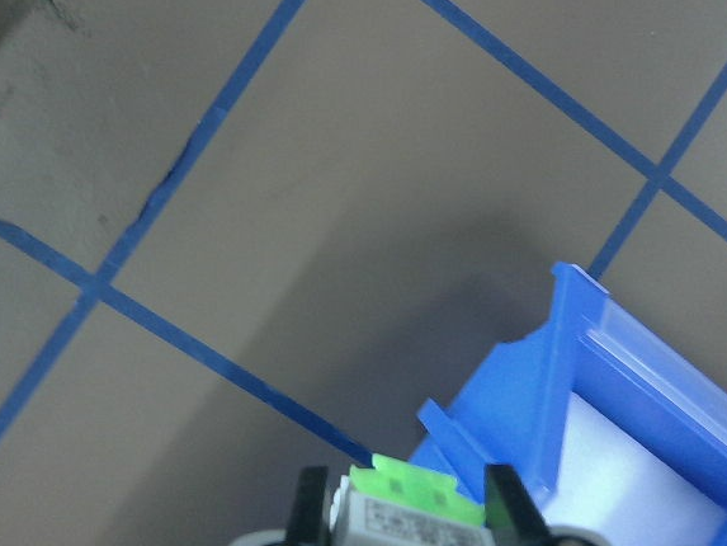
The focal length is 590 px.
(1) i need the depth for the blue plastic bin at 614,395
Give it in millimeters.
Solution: ~319 mm
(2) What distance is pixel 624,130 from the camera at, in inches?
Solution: ~14.0 in
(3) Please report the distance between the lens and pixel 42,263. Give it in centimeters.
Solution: ~31.5 cm
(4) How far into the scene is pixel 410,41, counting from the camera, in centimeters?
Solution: ~33.4 cm
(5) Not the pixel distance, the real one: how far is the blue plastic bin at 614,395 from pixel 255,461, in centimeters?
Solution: ~20.4 cm
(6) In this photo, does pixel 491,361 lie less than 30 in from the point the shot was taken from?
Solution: yes
